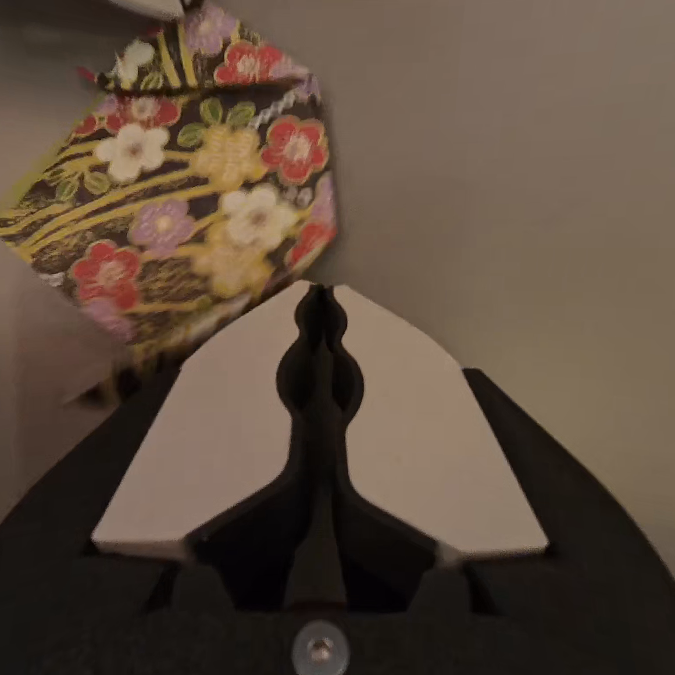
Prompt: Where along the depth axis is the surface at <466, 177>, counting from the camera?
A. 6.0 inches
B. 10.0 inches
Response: A. 6.0 inches

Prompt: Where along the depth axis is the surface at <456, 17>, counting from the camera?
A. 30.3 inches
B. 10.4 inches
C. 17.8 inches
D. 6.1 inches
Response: D. 6.1 inches

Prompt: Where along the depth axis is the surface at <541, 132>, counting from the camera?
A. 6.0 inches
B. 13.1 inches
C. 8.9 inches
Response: A. 6.0 inches

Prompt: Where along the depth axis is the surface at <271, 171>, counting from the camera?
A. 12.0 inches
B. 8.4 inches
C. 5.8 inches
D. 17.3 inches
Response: C. 5.8 inches

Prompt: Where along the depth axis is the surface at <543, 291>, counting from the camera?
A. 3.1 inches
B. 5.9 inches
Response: B. 5.9 inches

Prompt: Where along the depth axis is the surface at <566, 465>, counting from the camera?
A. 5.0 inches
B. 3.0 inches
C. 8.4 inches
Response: B. 3.0 inches

